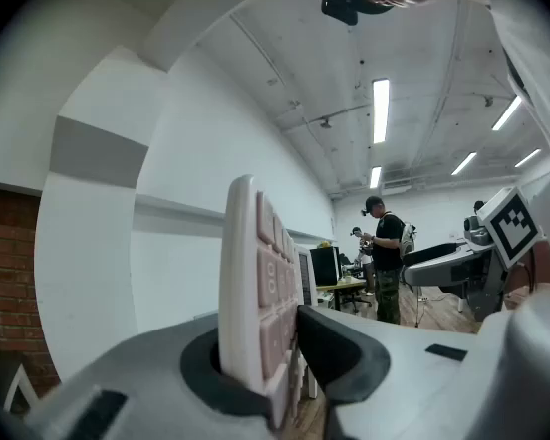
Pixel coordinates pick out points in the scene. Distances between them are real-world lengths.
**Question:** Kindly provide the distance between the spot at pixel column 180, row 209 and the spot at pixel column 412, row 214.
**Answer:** roughly 18.4 ft

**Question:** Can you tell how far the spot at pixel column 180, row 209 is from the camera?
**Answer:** roughly 2.8 ft

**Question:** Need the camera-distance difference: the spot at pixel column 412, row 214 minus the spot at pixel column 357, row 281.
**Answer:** roughly 6.6 ft

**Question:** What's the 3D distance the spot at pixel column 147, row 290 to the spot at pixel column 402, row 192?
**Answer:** roughly 19.7 ft

